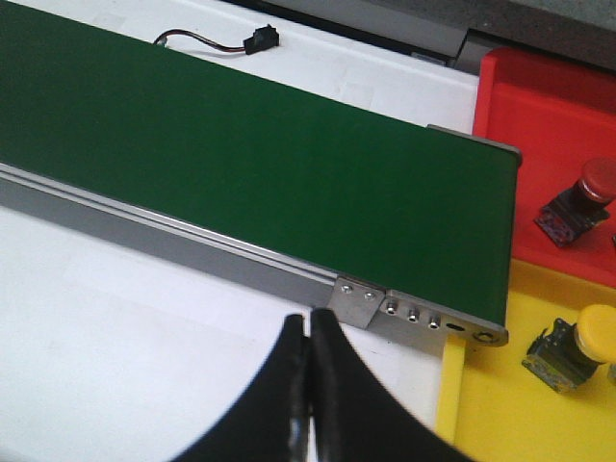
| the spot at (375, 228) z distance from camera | 331 mm |
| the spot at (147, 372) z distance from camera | 333 mm |
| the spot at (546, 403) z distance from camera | 345 mm |
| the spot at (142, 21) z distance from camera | 518 mm |
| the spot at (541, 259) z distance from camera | 372 mm |
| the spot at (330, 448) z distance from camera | 66 mm |
